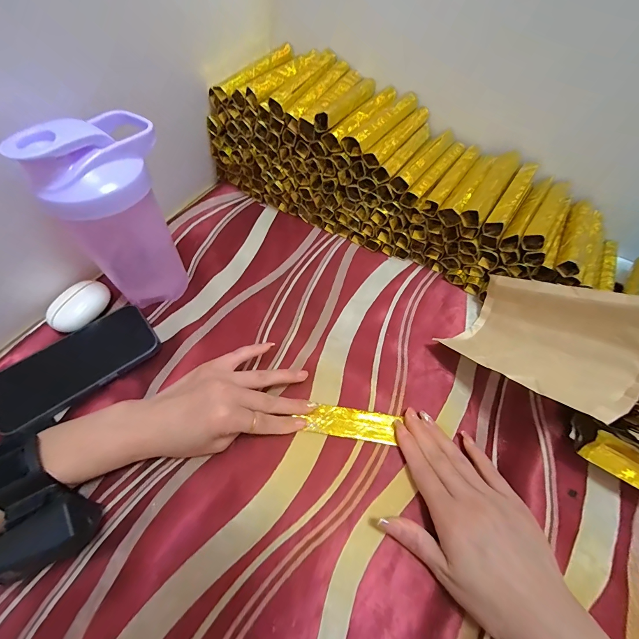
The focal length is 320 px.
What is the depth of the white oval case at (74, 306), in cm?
34.6
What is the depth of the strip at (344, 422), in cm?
30.0
